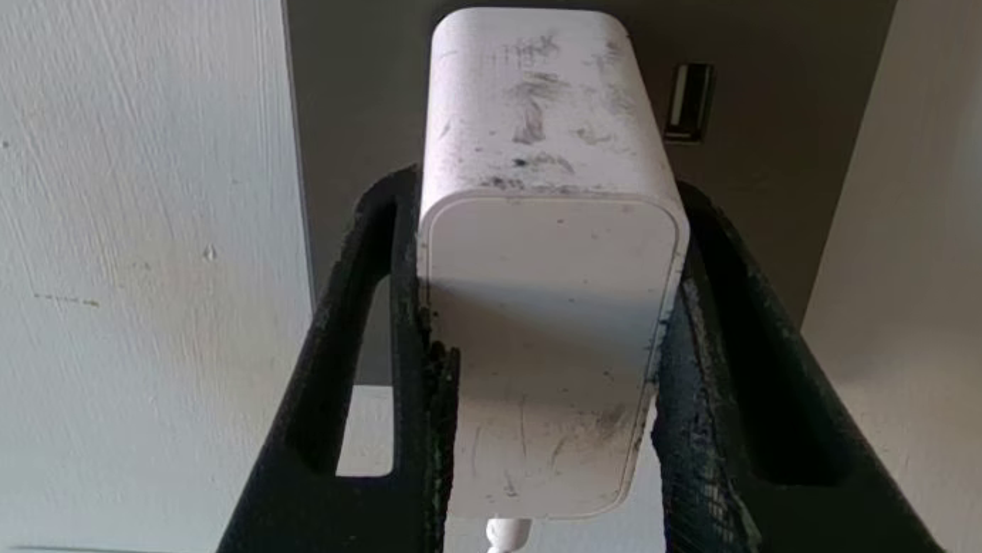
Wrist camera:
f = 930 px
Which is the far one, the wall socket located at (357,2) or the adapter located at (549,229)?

wall socket

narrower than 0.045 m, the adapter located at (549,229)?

yes

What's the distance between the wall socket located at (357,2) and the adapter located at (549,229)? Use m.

0.051

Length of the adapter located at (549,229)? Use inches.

2.7

